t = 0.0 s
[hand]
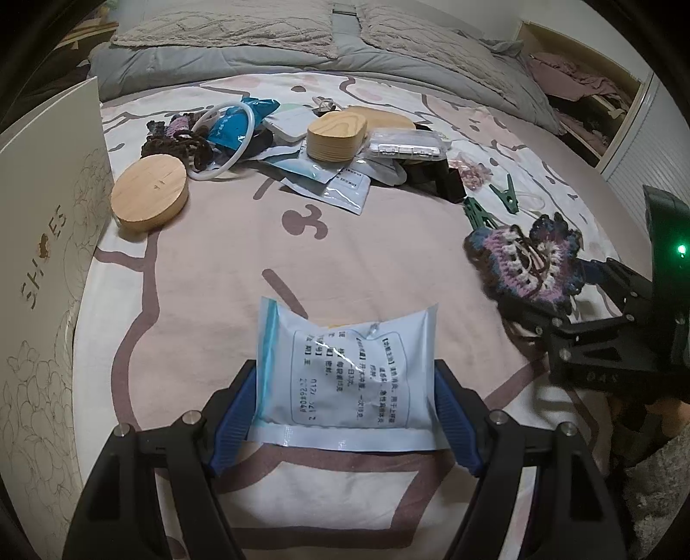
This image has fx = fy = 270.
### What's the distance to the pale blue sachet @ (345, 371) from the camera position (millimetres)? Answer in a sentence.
Measured from the camera, the pale blue sachet @ (345, 371) is 103 millimeters away.

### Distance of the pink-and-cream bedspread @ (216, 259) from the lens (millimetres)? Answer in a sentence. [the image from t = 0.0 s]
Looking through the camera, the pink-and-cream bedspread @ (216, 259) is about 146 millimeters away.

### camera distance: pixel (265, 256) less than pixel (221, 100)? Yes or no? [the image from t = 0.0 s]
yes

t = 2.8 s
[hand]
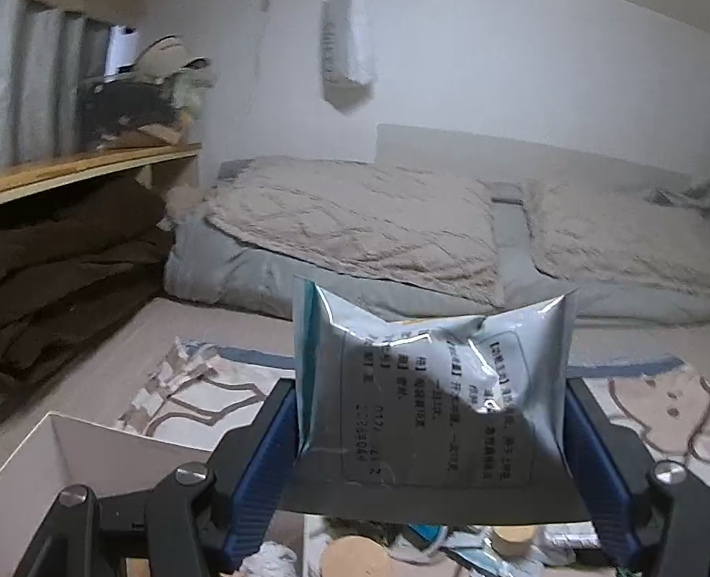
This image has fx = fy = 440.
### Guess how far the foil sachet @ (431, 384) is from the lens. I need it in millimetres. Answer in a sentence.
From the look of it, the foil sachet @ (431, 384) is 104 millimeters from the camera.

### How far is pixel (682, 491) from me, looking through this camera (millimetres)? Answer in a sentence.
Pixel (682, 491) lies at roughly 60 millimeters from the camera.

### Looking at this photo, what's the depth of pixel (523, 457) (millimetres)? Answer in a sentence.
Along the camera's viewing axis, pixel (523, 457) is 98 millimeters out.

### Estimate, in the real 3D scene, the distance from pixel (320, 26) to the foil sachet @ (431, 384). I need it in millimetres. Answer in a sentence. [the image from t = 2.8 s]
As the crow flies, pixel (320, 26) to the foil sachet @ (431, 384) is 1319 millimeters.

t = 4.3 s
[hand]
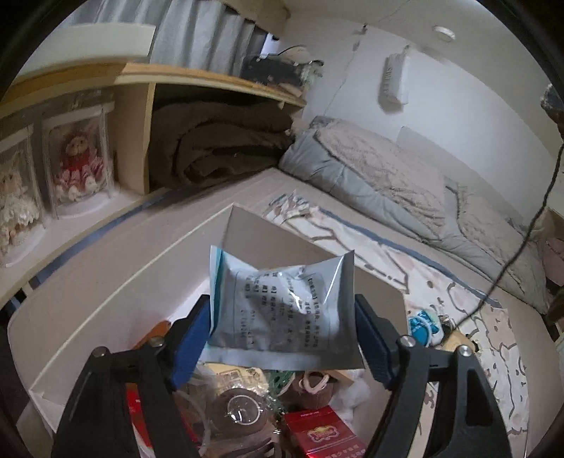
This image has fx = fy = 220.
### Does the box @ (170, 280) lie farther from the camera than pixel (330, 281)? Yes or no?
yes

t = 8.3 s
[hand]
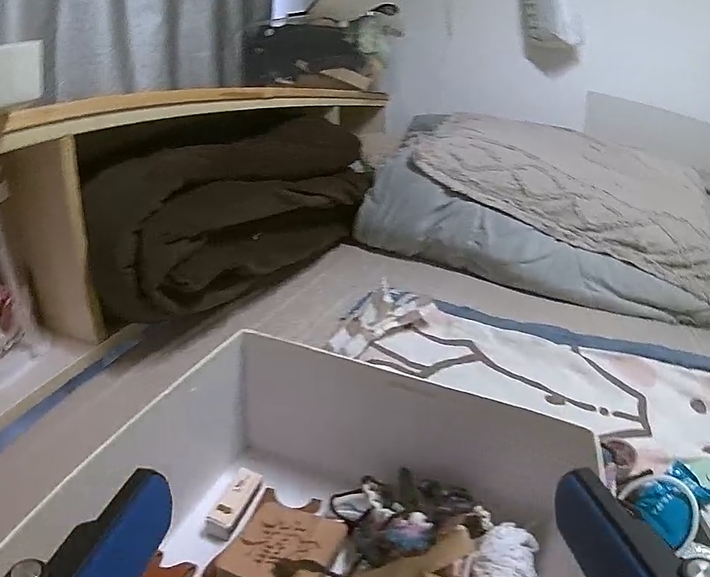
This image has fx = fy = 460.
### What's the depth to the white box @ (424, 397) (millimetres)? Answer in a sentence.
The white box @ (424, 397) is at a depth of 298 millimeters.

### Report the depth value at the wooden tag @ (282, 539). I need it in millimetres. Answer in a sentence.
The depth of the wooden tag @ (282, 539) is 261 millimeters.

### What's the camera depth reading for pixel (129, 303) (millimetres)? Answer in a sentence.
Measured from the camera, pixel (129, 303) is 461 millimeters away.

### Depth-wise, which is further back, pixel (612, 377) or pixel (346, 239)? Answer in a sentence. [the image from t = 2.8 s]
In terms of distance to the camera, between pixel (612, 377) and pixel (346, 239) the larger belongs to pixel (346, 239).

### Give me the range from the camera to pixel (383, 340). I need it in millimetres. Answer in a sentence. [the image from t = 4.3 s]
The image puts pixel (383, 340) at a depth of 74 millimeters.

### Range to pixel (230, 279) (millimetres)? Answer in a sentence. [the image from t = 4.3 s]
From the lens, pixel (230, 279) is about 111 millimeters away.

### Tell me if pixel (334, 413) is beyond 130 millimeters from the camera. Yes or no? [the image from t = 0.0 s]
no

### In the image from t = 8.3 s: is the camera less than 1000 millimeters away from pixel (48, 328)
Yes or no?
yes

